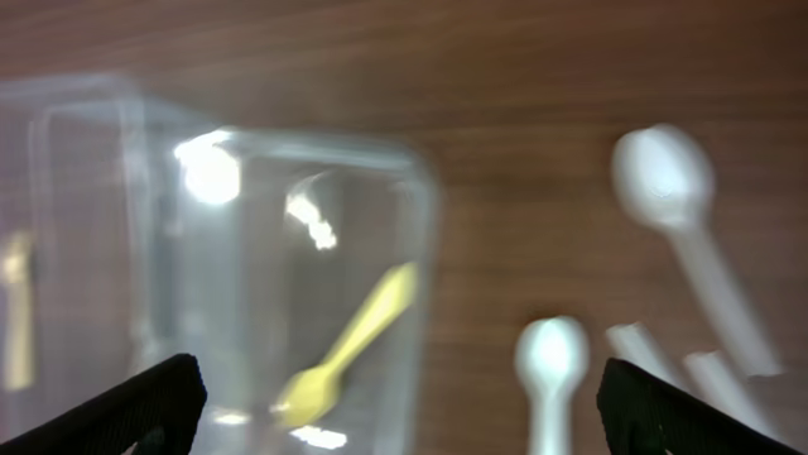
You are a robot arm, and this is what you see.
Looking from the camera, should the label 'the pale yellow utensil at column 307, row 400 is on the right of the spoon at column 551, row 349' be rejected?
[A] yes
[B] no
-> A
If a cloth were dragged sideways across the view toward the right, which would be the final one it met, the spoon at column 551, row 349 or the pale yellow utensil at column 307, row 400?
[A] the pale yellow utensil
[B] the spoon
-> B
